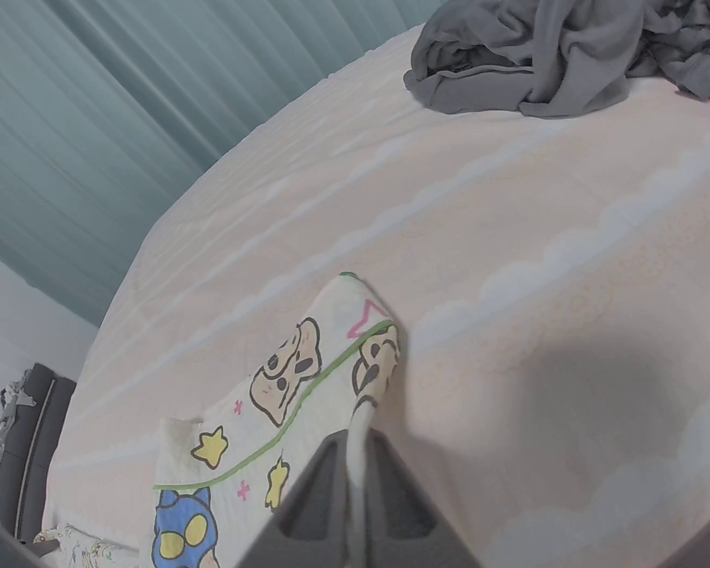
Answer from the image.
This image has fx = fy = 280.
Need depth of pixel 366,115 from the camera. Measure in centimeters. Round it. The camera is 29cm from pixel 366,115.
How far from the camera would you say pixel 171,196 is (centimeters)? Round it. About 120cm from the camera.
Tell me the distance from the camera to pixel 421,122. Measure in centimeters. Round it. Roughly 21cm.
Could you estimate how far pixel 480,261 is from the camera (centimeters)? Round it. Its depth is about 11cm.
